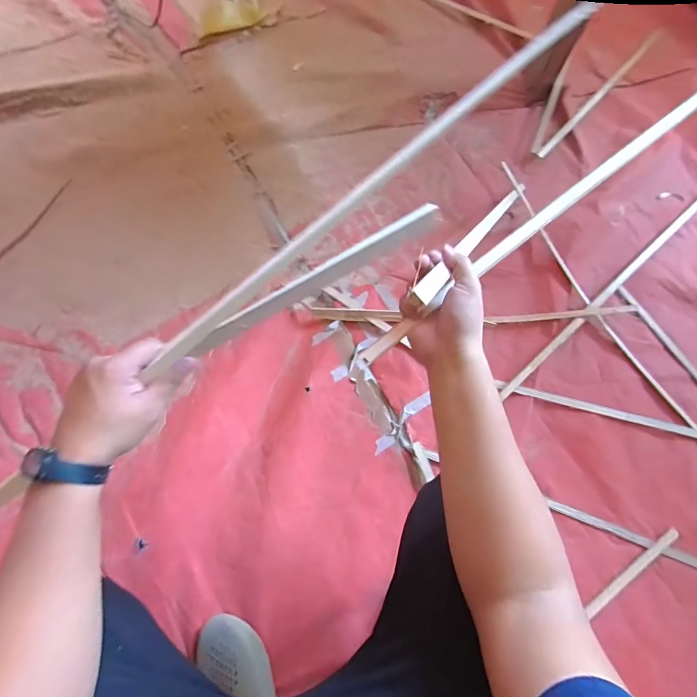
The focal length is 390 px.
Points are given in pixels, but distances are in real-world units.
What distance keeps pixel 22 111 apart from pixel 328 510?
128.1cm

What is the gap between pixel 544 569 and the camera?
333 mm

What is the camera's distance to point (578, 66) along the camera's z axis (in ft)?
3.72

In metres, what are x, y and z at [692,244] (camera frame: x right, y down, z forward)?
(0.873, -0.263, 0.985)

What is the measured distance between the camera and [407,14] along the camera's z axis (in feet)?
3.95

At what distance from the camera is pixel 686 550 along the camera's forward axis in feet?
2.56

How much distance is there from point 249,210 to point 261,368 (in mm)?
407

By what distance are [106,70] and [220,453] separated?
1.11m

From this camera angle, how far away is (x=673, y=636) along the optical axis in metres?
0.70

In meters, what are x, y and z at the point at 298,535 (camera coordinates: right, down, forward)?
(-0.095, 0.354, 0.735)

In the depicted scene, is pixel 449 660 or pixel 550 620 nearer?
pixel 550 620

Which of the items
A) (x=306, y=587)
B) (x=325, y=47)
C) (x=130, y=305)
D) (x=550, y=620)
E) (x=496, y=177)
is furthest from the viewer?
(x=325, y=47)

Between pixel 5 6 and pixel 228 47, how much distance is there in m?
0.68

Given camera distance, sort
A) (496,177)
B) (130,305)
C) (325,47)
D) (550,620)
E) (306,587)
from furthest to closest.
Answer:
(325,47) > (496,177) > (130,305) > (306,587) > (550,620)

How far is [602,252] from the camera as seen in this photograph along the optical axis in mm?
973

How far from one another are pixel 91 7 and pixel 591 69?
1514 millimetres

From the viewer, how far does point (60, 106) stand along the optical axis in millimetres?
1047

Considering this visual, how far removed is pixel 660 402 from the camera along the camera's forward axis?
0.85 meters

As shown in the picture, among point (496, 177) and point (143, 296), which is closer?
point (143, 296)

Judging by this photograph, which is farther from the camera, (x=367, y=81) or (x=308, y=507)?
(x=367, y=81)

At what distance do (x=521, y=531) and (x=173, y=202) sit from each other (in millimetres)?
1004

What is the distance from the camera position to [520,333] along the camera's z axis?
88.1 centimetres

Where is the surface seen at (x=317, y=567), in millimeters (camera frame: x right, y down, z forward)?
(-58, 404, 718)
